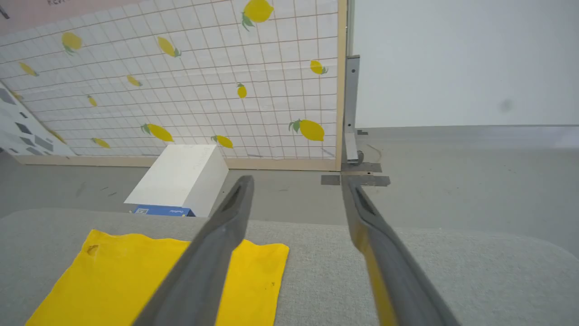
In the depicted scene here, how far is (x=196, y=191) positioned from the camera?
74.4 cm

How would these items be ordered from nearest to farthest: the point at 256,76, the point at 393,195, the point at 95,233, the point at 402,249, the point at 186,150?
the point at 402,249 < the point at 95,233 < the point at 256,76 < the point at 393,195 < the point at 186,150

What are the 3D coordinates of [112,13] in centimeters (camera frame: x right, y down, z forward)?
(-46.9, -38.9, 56.4)

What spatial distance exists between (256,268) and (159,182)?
615 mm

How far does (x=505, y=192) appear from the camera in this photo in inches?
28.16

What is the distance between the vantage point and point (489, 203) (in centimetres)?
69.4

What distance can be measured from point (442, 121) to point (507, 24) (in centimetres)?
35.2

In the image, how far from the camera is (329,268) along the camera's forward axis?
0.284m

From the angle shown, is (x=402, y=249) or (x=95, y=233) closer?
(x=402, y=249)

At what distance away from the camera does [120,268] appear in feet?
1.027

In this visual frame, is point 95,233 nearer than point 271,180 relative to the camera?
Yes

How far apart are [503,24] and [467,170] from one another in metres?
0.472

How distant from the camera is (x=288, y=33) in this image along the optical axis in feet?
1.803

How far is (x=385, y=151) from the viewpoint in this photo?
913mm

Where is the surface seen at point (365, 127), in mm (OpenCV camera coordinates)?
(319, -143, 938)

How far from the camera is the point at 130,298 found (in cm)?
28.0

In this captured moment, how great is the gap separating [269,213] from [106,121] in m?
0.731

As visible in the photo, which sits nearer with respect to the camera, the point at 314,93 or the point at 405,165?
the point at 314,93

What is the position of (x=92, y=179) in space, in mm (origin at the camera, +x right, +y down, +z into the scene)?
(-950, 87, 1042)

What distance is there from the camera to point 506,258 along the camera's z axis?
0.272m

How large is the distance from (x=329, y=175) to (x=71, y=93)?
0.997 m

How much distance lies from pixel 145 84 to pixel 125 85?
82 mm

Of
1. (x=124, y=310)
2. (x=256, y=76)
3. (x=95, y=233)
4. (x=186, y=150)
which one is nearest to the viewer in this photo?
(x=124, y=310)
